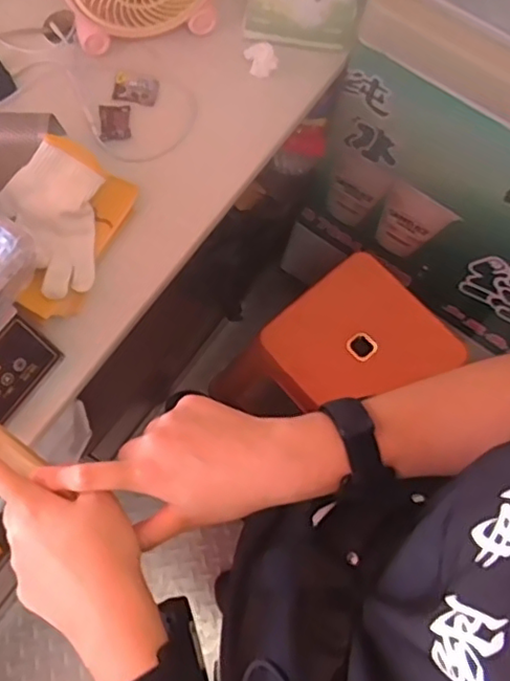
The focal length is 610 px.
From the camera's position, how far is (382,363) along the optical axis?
1.098 meters

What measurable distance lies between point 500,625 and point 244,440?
0.185 meters

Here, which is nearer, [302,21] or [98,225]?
[98,225]

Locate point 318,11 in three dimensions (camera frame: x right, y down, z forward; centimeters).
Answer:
(8.2, -43.5, 80.2)

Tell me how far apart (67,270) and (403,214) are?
607 mm

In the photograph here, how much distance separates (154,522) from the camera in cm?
41.6

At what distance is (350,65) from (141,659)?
77.8 centimetres

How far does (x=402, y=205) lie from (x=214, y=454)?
2.456ft

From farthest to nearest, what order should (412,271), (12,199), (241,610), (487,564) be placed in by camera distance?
(412,271) → (12,199) → (241,610) → (487,564)

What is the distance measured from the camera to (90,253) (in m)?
0.702

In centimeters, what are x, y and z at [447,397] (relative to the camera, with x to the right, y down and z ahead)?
(12.3, 3.6, 42.1)

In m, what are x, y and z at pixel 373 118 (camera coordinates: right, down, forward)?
(0.171, -0.327, 0.913)

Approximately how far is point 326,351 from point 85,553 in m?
0.753

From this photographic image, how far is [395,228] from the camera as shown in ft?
3.620

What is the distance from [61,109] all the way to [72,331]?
0.308m

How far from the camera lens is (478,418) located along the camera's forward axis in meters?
0.411

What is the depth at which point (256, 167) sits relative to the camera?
2.679 feet

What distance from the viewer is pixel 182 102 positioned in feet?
2.678

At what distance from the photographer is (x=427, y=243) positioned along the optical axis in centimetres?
108.3

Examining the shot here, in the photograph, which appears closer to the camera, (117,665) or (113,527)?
(117,665)

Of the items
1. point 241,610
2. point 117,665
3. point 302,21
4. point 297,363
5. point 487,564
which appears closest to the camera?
point 487,564

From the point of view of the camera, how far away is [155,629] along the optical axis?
1.225ft

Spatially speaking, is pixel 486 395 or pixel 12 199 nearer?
pixel 486 395
